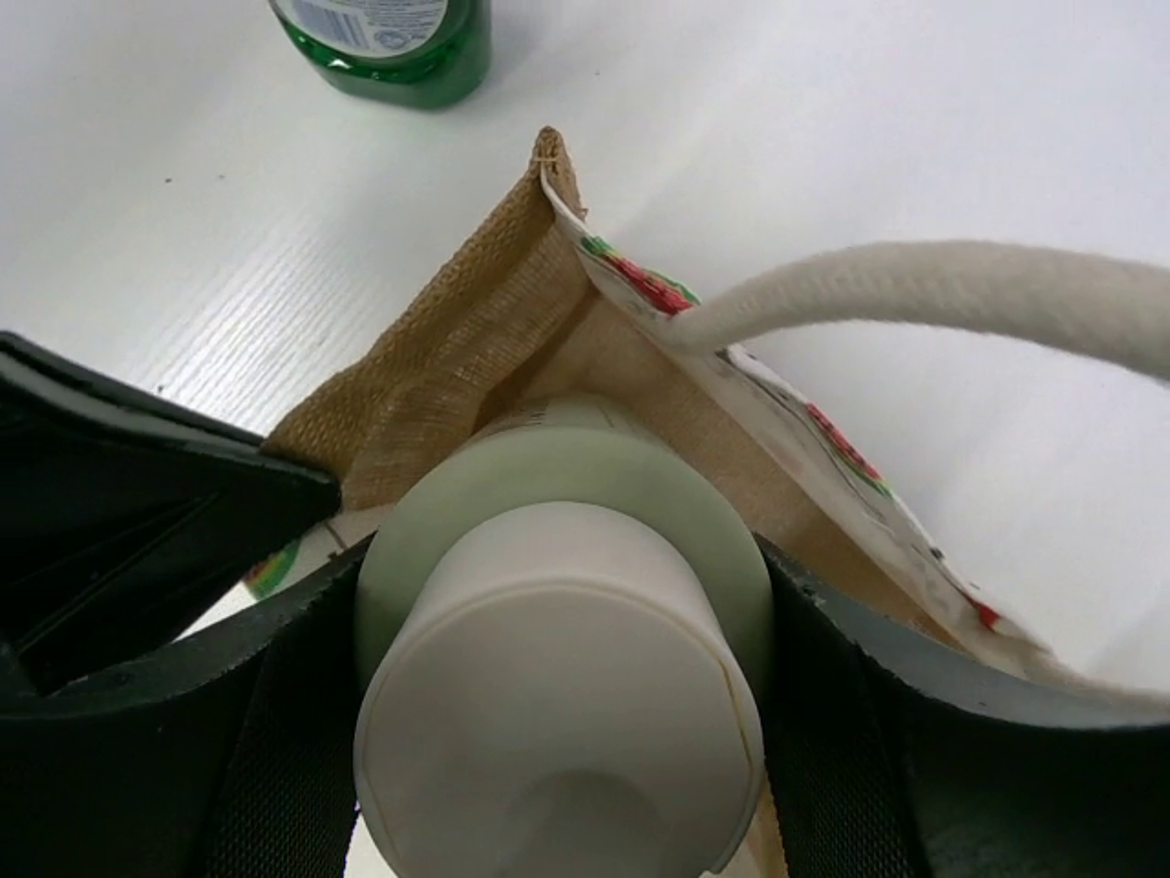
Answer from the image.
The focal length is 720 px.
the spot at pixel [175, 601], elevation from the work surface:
6.3 inches
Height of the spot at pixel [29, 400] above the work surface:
8.0 inches
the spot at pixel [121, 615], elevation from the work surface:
6.6 inches
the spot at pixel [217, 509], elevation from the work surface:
6.3 inches
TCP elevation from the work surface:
6.6 inches
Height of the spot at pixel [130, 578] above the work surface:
6.7 inches
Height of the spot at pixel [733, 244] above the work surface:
0.0 inches
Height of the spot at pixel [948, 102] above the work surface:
0.0 inches
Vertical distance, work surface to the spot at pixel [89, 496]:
7.3 inches
